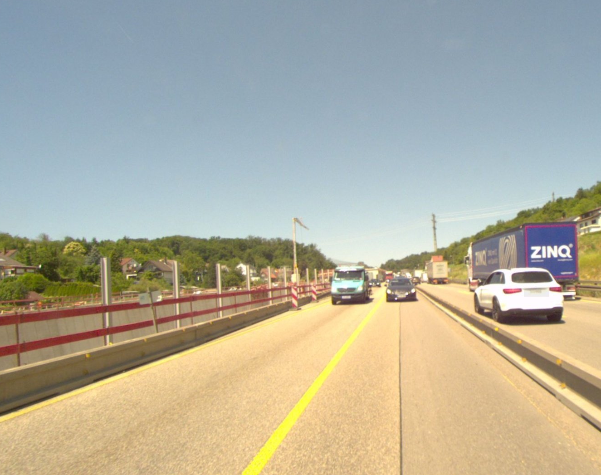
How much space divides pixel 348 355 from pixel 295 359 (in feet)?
3.57

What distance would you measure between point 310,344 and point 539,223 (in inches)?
501

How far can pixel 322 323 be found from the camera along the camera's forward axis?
15.1 meters

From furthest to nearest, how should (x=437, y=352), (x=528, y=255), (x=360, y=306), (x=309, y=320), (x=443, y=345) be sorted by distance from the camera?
(x=360, y=306) > (x=528, y=255) > (x=309, y=320) > (x=443, y=345) > (x=437, y=352)

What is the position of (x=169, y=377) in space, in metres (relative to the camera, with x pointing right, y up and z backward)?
(-2.23, -2.54, -7.97)

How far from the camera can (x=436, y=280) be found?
6608 centimetres

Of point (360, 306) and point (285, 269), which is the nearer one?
point (360, 306)

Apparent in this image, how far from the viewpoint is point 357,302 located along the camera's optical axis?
2556 cm

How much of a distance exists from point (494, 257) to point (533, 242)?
23.8 feet

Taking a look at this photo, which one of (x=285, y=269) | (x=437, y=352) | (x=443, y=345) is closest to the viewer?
(x=437, y=352)

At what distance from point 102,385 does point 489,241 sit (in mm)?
23957

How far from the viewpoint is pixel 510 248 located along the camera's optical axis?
20.4 metres

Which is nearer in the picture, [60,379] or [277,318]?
[60,379]

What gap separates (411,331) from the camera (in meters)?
11.4

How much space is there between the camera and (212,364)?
28.8 ft

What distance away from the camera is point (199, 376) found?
786cm

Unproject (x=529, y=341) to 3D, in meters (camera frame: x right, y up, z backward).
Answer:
(5.28, -2.37, -8.46)

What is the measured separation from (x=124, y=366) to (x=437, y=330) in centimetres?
778

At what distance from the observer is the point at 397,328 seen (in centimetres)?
1241

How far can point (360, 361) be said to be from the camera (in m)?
7.80

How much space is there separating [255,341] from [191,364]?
2.99 meters

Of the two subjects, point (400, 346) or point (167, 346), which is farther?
point (167, 346)

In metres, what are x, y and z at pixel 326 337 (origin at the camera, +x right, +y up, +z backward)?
(0.80, -2.78, -11.44)
